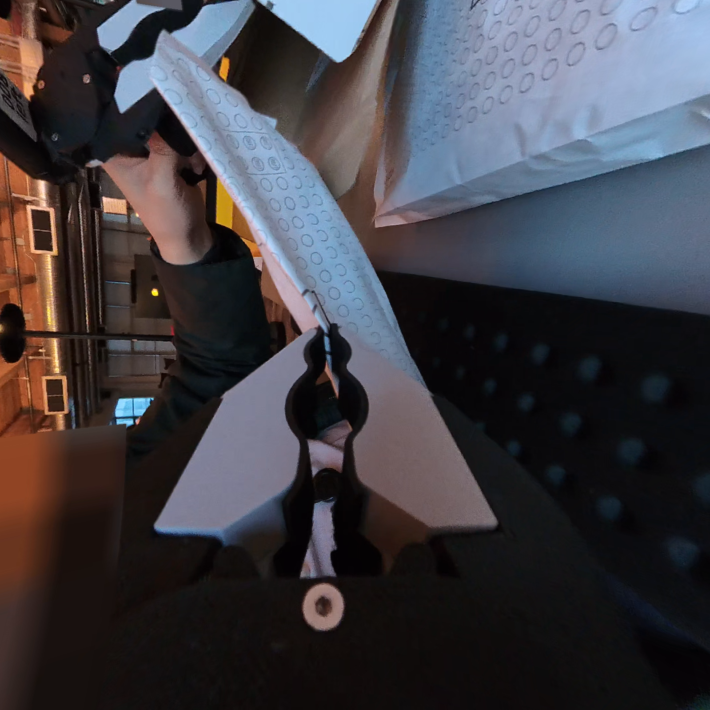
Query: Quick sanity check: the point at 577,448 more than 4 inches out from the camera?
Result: Yes
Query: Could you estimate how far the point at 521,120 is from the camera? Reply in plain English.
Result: It's roughly 5.7 inches from the lens.
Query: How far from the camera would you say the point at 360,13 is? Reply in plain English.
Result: 7.3 inches or so.
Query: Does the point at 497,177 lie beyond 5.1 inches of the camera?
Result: Yes
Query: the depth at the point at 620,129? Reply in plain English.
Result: Its depth is about 4.7 inches.
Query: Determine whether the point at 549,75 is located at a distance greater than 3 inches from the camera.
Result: Yes
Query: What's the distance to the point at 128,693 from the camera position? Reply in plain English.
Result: 1.6 inches from the camera.
